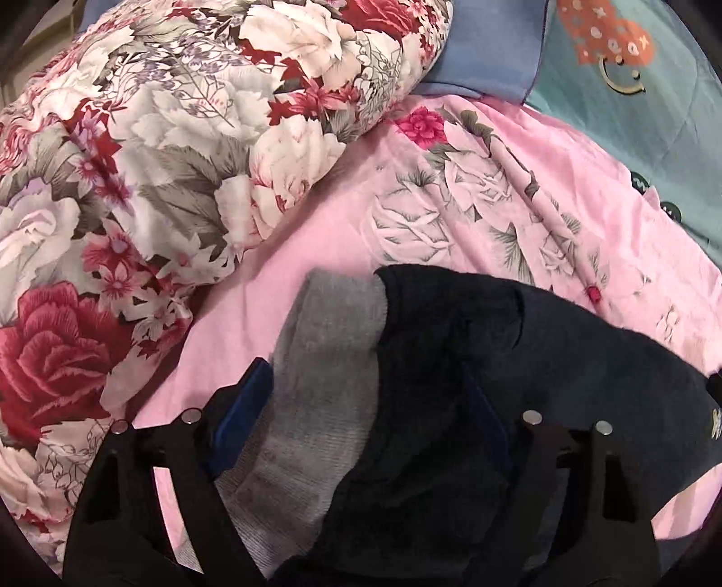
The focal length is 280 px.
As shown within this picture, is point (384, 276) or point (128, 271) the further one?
point (384, 276)

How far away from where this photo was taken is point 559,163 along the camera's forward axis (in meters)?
0.203

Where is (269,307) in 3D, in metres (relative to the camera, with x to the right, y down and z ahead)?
(-0.047, 0.010, 0.137)

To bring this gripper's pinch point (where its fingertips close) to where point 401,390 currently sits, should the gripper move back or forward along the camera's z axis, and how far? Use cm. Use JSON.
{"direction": "back", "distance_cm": 2.3}

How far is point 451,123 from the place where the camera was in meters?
0.226

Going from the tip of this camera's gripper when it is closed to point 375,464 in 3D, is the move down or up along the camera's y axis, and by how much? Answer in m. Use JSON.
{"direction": "down", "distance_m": 0.035}

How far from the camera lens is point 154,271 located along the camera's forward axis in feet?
0.266

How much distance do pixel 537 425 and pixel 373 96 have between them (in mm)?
193

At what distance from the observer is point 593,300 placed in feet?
0.490

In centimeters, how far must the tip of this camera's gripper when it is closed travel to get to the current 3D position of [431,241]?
8.3

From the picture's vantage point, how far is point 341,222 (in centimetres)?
16.6

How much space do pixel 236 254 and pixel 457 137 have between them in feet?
0.698

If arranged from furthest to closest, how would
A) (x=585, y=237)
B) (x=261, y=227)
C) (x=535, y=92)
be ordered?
(x=535, y=92)
(x=585, y=237)
(x=261, y=227)

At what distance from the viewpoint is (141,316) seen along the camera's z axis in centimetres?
8.4

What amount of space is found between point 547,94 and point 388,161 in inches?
13.28

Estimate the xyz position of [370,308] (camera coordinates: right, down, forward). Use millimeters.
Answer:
(4, 9, 122)

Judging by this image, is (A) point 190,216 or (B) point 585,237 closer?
(A) point 190,216

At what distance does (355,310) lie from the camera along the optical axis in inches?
4.78

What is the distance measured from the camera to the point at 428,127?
0.728 feet

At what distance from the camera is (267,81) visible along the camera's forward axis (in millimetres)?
99

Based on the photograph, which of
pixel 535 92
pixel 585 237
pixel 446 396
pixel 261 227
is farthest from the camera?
pixel 535 92

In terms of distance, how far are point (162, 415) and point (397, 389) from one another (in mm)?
117

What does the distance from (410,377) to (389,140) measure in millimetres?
188

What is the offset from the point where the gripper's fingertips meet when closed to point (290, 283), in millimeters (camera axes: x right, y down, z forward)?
(-37, -37, 14)

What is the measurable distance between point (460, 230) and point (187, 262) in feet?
0.502

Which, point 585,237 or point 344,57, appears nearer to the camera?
point 344,57

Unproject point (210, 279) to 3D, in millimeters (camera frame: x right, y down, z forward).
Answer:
(-68, -3, 114)
